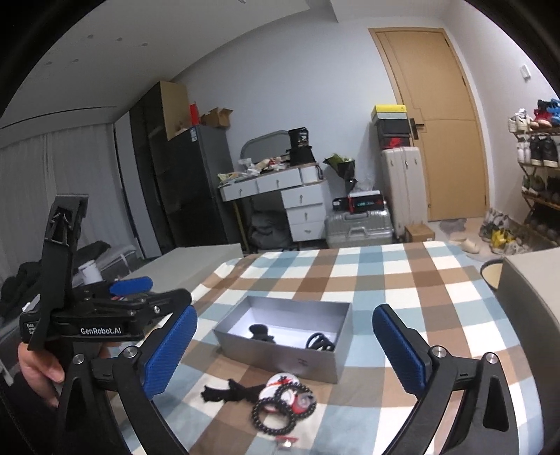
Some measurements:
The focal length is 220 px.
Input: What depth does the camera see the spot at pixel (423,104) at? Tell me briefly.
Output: About 5 feet from the camera.
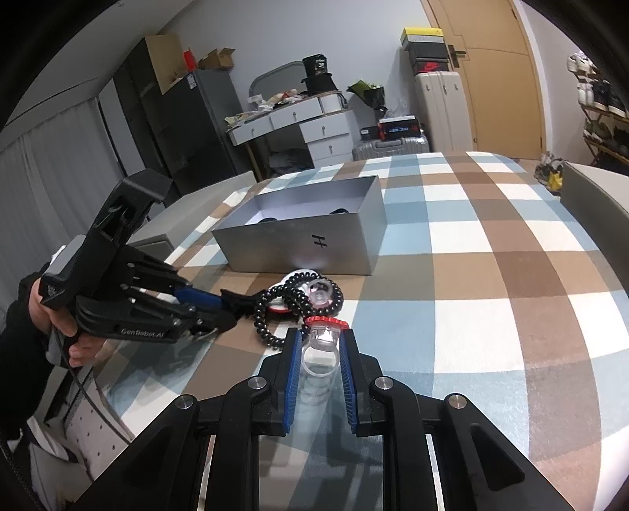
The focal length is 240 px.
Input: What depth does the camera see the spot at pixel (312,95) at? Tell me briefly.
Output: About 5 feet from the camera.
